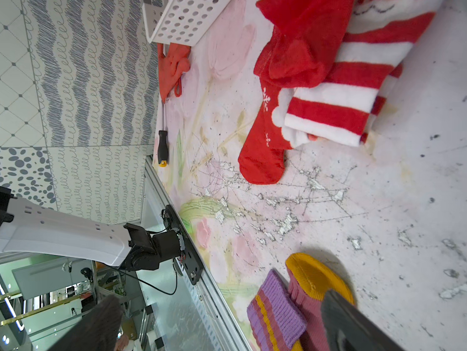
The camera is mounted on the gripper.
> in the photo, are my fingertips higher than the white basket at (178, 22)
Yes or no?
no
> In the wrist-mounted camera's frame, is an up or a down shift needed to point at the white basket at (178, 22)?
up
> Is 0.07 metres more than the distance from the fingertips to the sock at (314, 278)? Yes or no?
no
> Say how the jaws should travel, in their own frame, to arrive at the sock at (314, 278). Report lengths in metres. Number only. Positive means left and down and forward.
(-0.102, 0.097, 0.099)
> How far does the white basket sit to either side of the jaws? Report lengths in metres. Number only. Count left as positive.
0.063
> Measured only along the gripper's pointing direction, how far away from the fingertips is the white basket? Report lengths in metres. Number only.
0.320
